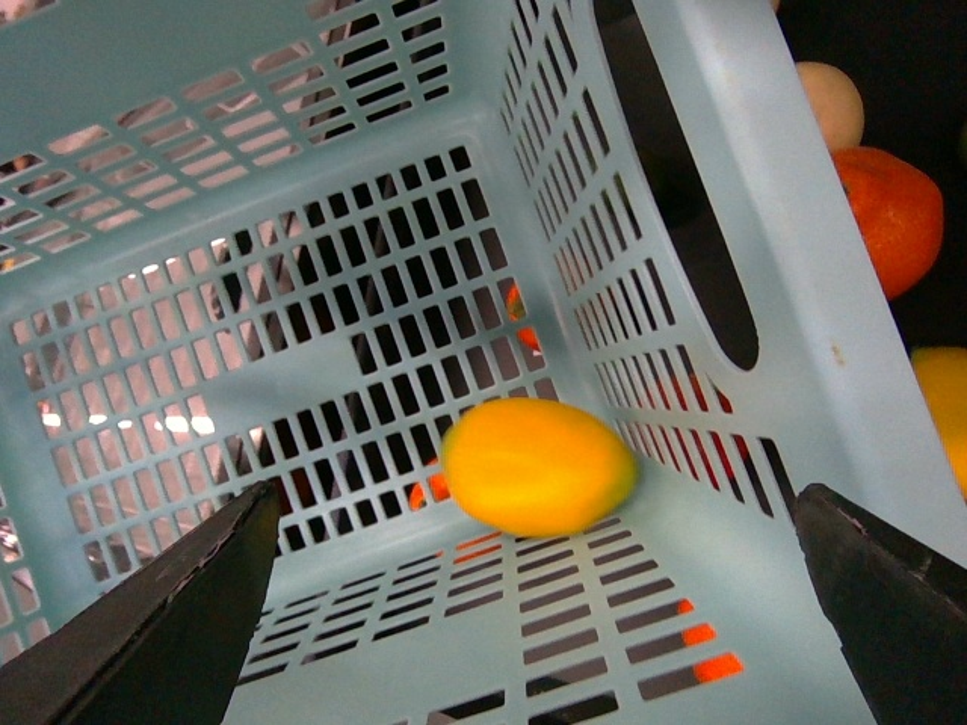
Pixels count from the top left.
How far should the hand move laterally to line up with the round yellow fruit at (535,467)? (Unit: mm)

14 millimetres to the right.

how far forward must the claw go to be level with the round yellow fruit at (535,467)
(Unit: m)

0.131 metres.

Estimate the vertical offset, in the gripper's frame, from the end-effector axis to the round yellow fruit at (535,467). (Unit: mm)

99 millimetres down.

